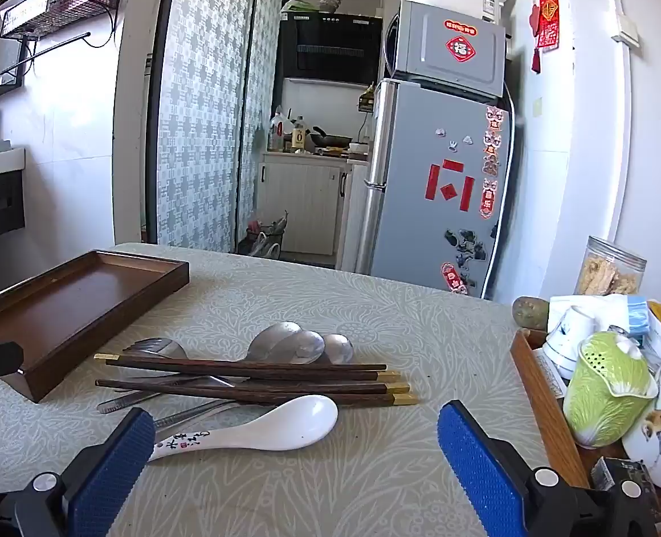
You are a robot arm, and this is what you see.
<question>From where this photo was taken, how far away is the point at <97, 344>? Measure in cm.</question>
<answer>The point at <97, 344> appears at a camera distance of 26 cm.</answer>
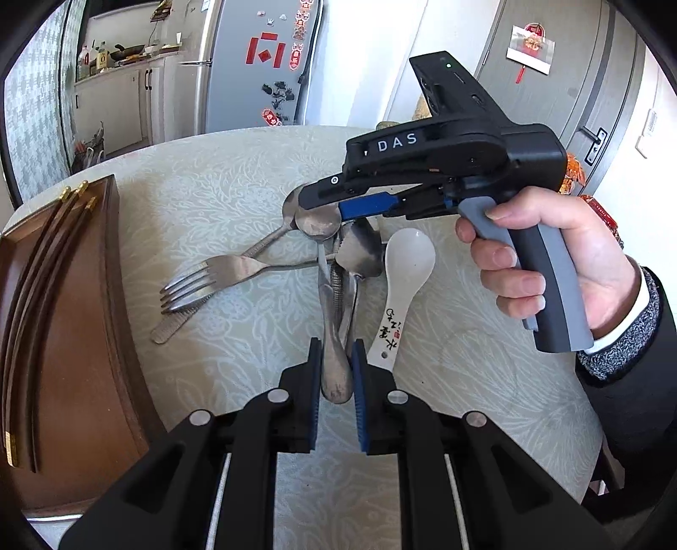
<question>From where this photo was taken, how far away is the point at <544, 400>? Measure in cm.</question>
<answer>The point at <544, 400> appears at a camera distance of 15 cm.</answer>
